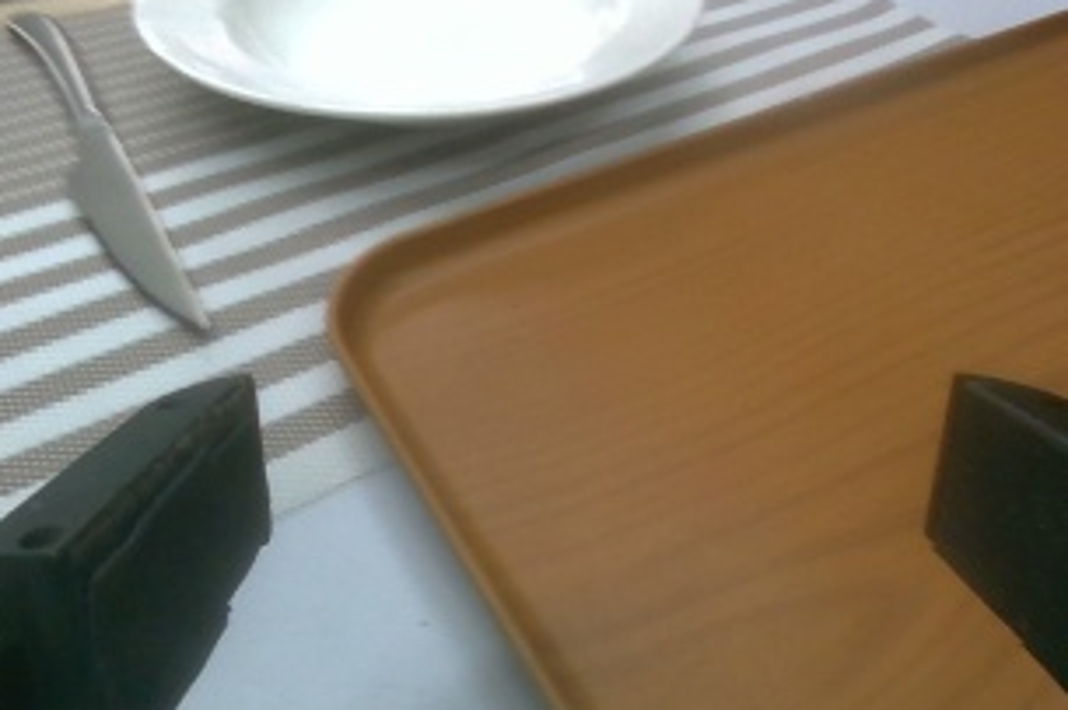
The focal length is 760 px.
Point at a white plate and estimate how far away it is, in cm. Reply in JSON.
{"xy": [358, 29], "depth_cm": 32.1}
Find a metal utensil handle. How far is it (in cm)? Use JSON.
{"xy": [40, 33], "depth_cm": 31.5}
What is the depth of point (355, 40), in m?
0.315
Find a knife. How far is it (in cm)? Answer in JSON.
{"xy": [106, 194], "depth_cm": 24.4}
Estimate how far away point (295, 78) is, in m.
0.273
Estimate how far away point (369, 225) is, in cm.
23.9
